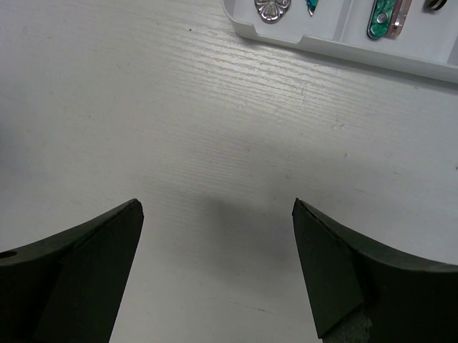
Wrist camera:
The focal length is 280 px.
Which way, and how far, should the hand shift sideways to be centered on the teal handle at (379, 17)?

10.8 cm right

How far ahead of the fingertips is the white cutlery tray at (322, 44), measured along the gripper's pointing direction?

10.1 cm

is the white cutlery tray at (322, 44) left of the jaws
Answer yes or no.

No

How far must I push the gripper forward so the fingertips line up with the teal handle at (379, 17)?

12.2 cm

